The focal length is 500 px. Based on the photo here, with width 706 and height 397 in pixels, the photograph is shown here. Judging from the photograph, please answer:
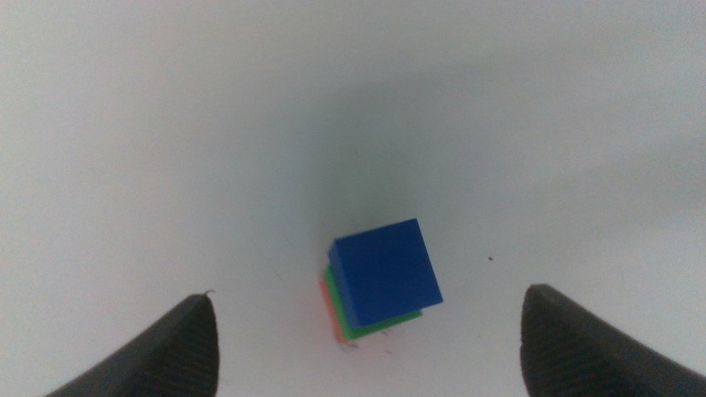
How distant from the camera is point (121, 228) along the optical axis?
41.5 cm

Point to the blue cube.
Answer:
(386, 270)

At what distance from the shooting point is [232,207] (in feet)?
1.41

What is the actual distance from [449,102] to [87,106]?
0.32 m

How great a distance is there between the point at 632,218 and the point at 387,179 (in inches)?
8.88

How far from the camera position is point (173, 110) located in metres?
0.45

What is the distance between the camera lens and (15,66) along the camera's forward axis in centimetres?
44.1

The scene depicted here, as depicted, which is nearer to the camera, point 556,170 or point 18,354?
point 18,354

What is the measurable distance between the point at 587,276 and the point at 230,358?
1.017ft

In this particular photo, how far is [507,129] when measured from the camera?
467 mm

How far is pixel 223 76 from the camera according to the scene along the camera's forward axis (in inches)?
18.02

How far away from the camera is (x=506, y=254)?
43.6 centimetres

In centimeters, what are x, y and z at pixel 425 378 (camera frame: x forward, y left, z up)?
(40.3, -5.4, -14.3)

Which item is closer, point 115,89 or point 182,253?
point 182,253

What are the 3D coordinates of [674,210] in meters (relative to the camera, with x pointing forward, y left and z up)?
(0.461, -0.290, -0.008)

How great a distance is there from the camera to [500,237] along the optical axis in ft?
1.44

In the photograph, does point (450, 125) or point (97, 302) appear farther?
point (450, 125)

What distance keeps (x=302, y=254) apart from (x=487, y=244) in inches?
6.31
